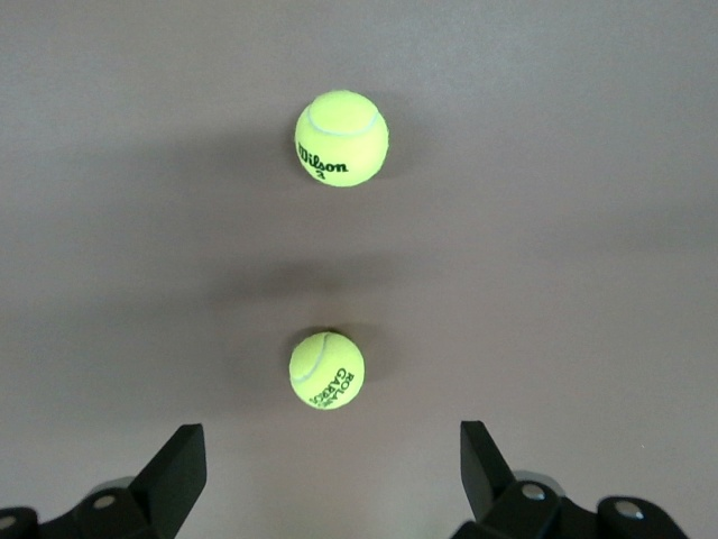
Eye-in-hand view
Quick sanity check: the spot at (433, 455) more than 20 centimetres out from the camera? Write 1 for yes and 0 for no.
1

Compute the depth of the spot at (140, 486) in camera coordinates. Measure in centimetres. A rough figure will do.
11 centimetres.

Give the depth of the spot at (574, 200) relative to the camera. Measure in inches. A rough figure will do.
14 inches.

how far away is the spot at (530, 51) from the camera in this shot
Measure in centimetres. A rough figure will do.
33 centimetres.

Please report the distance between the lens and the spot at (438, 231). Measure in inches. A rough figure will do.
15 inches.

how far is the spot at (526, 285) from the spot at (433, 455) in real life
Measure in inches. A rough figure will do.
8 inches.

